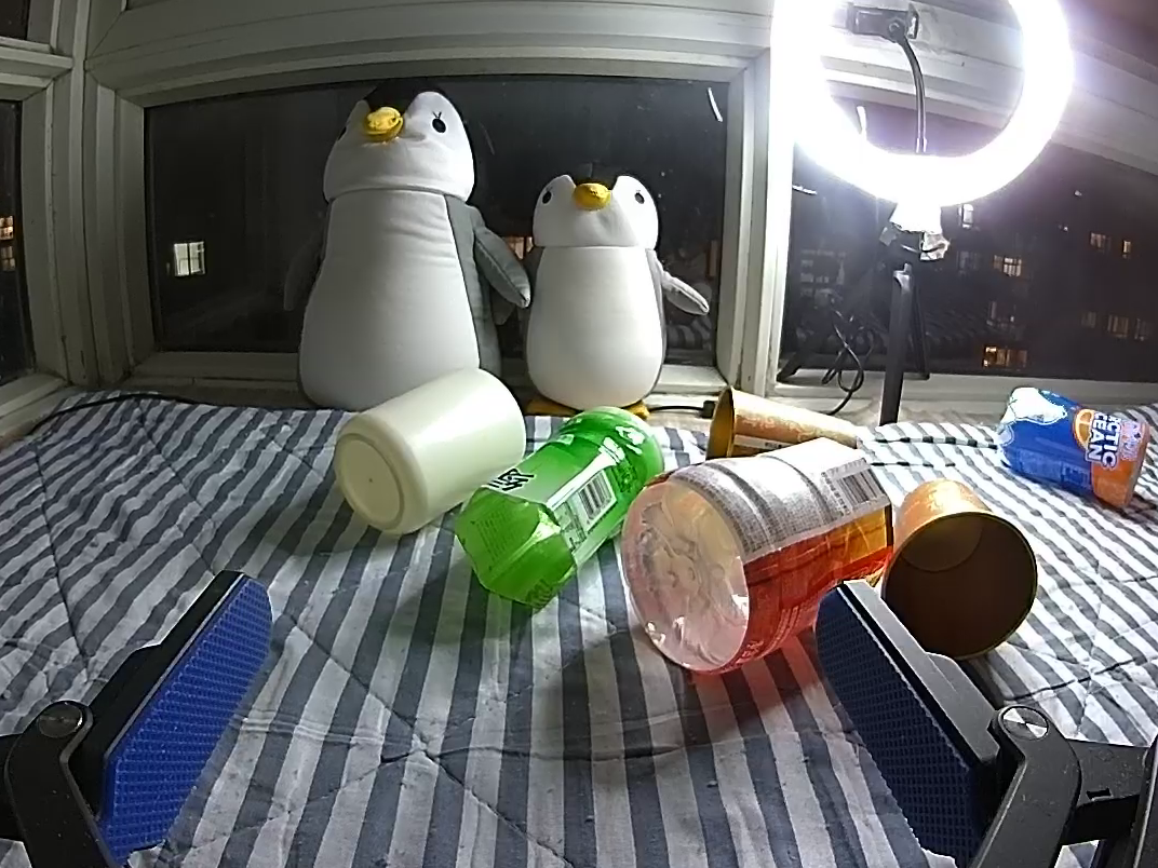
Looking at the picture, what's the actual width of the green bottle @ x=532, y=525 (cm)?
5.4
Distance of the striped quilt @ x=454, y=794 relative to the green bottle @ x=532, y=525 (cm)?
12.4
